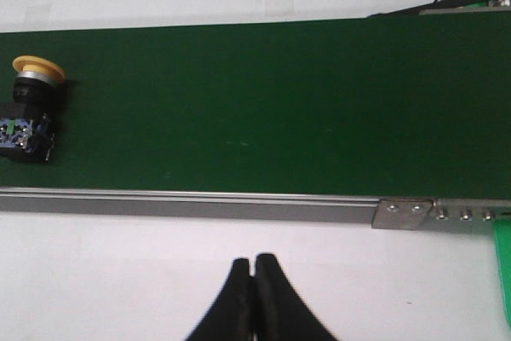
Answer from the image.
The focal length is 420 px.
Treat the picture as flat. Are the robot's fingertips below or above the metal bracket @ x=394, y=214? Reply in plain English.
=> The robot's fingertips appear below the metal bracket @ x=394, y=214 in the picture.
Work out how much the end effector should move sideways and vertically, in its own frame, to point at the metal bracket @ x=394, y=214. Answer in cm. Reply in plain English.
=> To center the metal bracket @ x=394, y=214 on the tool axis, the gripper moves 9.9 centimeters right and 5.8 centimeters down.
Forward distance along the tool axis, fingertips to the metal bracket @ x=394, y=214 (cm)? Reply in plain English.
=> 16.7 centimeters or so.
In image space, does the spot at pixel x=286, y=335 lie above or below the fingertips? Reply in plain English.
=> In the 2D image, the spot at pixel x=286, y=335 is below the fingertips.
